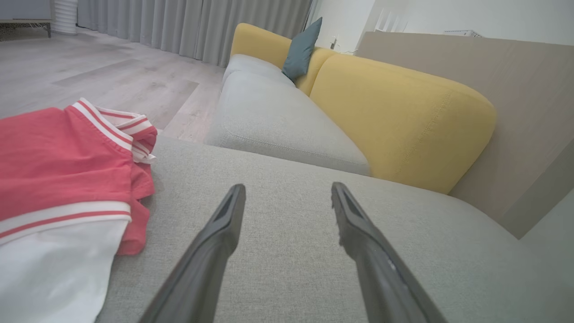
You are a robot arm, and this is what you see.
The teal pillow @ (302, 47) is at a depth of 71.1in.
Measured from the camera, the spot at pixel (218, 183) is 13.6in away.
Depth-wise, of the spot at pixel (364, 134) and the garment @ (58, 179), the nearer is the garment @ (58, 179).
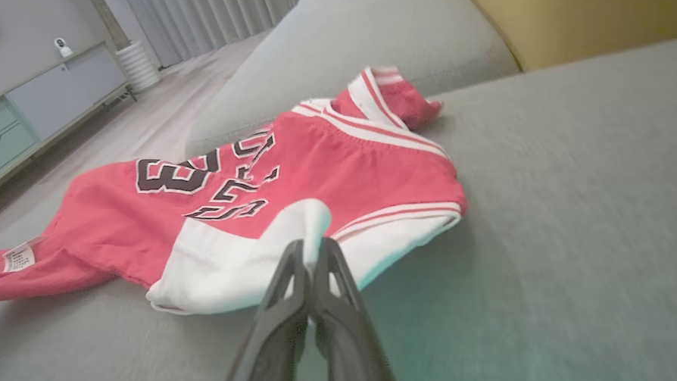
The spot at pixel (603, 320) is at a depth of 5.8in.
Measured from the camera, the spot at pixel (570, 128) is 9.9in away.
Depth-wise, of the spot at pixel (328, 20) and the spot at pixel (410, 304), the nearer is the spot at pixel (410, 304).
